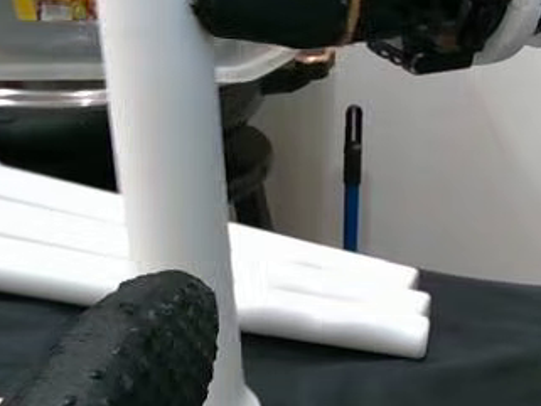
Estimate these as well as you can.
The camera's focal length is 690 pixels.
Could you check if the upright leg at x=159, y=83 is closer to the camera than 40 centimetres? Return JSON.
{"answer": true}
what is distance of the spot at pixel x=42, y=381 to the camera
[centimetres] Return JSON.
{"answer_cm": 7.1}
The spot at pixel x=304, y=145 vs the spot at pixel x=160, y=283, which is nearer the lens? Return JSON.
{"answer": "spot at pixel x=160, y=283"}
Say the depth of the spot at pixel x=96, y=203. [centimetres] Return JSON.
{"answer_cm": 52.7}
